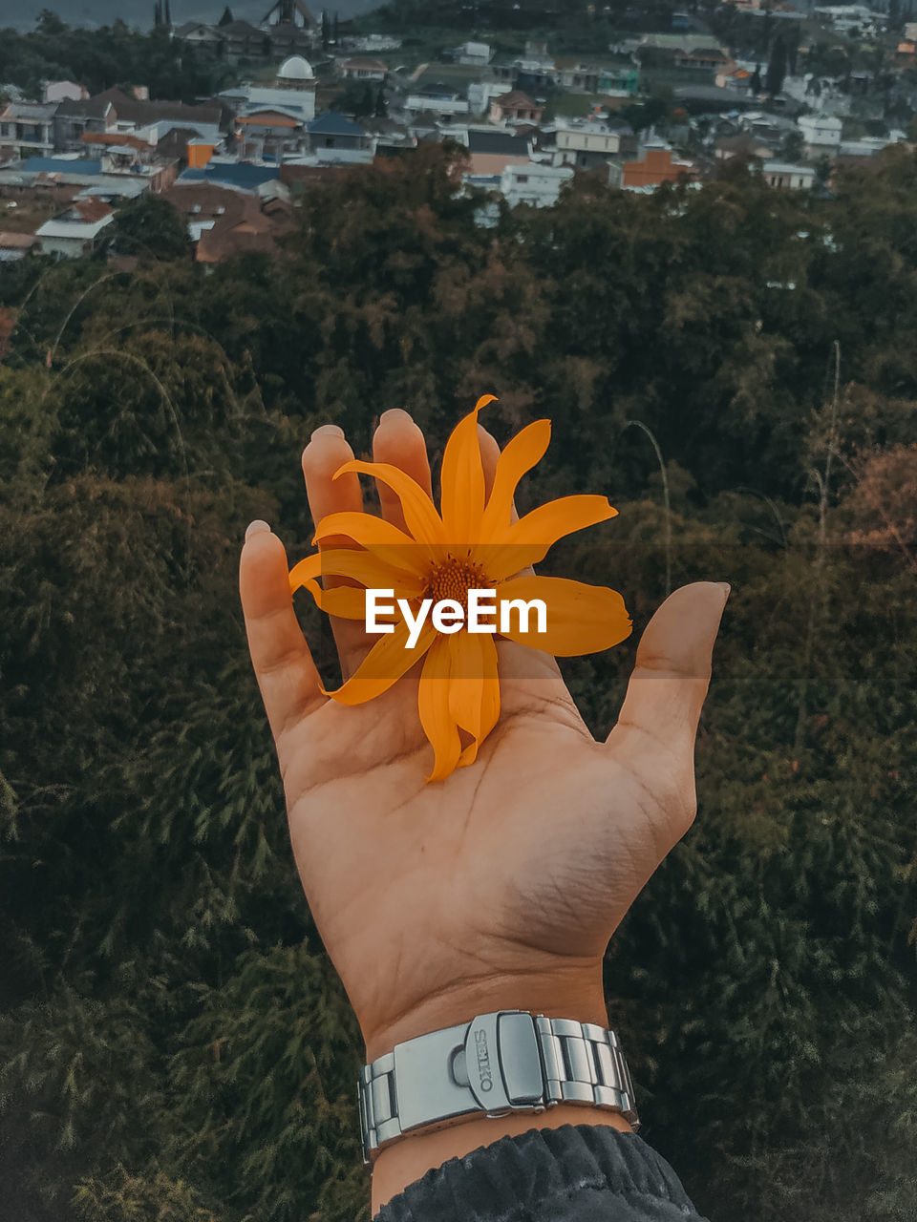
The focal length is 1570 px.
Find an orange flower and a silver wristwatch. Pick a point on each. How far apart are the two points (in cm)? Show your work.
Orange flower: pixel (451, 575), depth: about 40.9 cm
Silver wristwatch: pixel (489, 1076), depth: about 33.5 cm
Gap across the image: about 10.9 cm
Depth gap = 40.9 - 33.5 = 7.4 cm
Straight-line distance = sqrt(gap across the image^2 + depth gap^2) = sqrt(10.9^2 + 7.4^2) = 13.2 cm
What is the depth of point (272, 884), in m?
0.612
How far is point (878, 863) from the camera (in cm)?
59.4
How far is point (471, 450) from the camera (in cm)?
40.6
